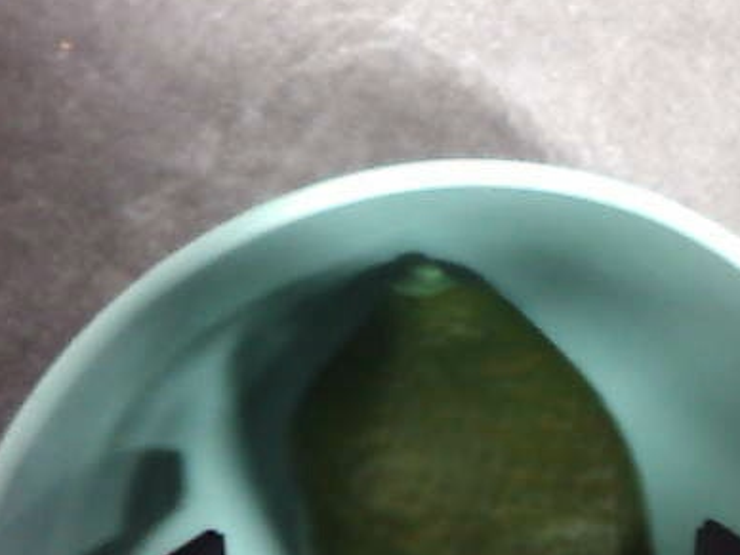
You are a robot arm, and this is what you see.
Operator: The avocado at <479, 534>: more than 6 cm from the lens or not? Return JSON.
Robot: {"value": true}
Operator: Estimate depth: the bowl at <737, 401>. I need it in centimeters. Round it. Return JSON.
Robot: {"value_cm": 13}
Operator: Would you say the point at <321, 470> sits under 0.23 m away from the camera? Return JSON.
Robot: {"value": true}
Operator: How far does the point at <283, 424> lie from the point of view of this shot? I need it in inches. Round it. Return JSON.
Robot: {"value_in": 6}
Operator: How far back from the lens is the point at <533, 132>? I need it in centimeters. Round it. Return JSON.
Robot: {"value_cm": 16}
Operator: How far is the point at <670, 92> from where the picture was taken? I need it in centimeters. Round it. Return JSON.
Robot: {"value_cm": 16}
